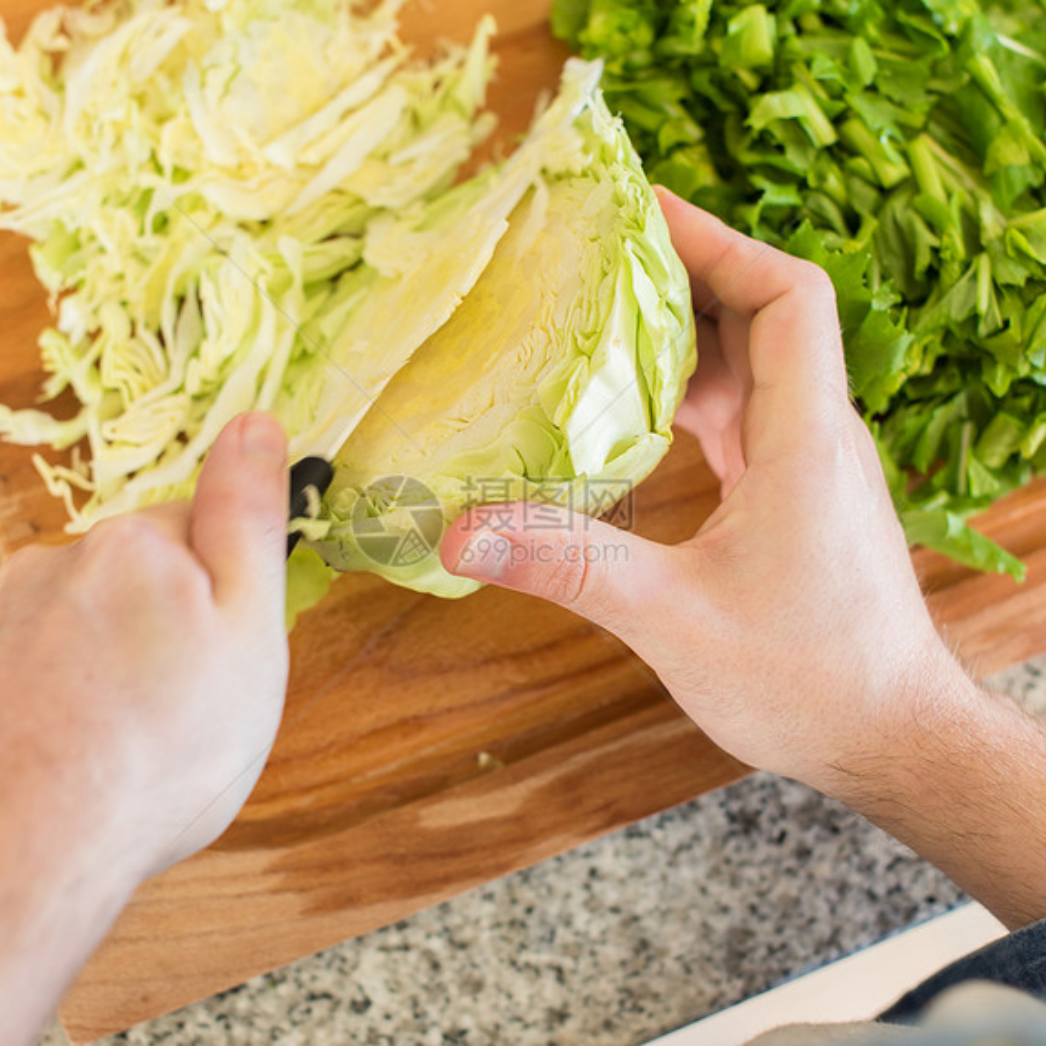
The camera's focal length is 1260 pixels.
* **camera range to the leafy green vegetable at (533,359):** 34.8 centimeters
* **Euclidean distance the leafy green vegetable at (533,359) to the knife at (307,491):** 7.3 centimeters
